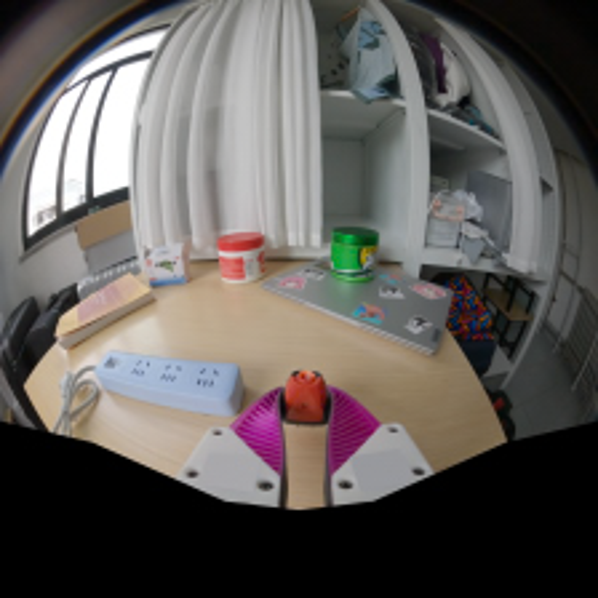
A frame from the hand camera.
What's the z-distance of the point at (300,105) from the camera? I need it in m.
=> 0.367 m
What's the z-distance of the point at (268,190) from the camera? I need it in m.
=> 0.451 m
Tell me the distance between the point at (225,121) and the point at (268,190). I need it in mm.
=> 236 mm
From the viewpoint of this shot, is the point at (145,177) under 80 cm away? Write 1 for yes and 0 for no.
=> 1
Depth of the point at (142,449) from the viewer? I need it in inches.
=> 5.5 in
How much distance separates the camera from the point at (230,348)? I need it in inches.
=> 11.3 in
